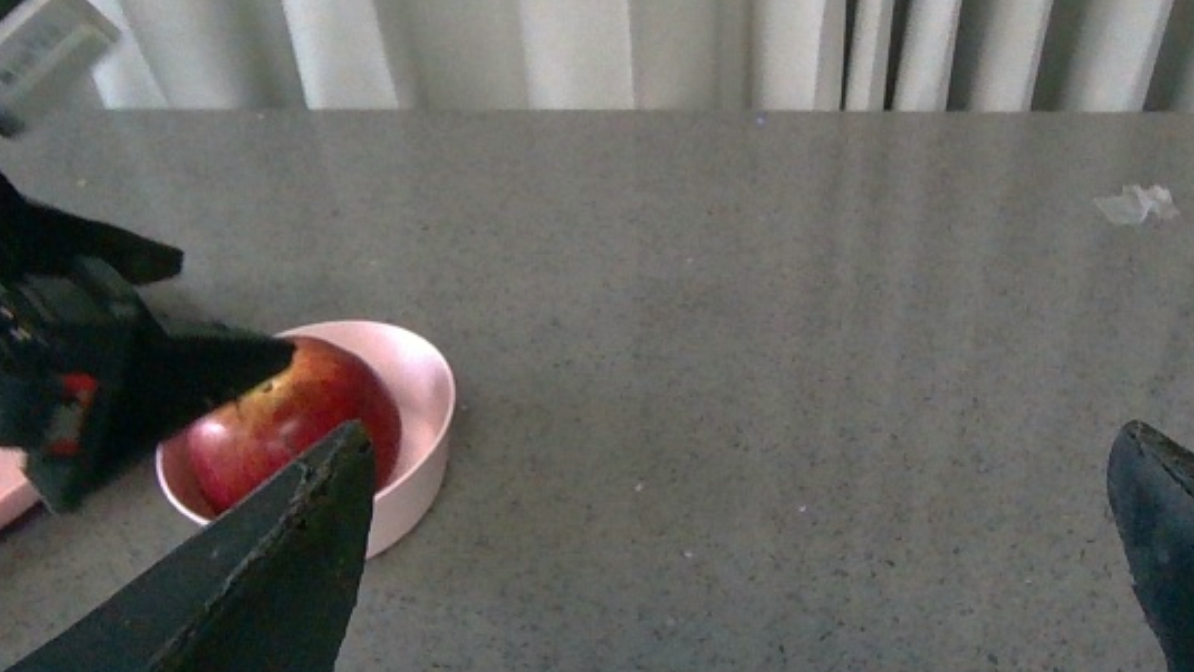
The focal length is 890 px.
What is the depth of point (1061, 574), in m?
0.35
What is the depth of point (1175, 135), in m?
0.68
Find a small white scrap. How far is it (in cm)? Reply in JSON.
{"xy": [1130, 208], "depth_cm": 58.9}
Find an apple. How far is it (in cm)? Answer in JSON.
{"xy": [257, 432], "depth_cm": 32.6}
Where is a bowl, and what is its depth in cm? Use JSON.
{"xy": [416, 376], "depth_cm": 40.7}
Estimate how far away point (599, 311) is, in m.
0.50
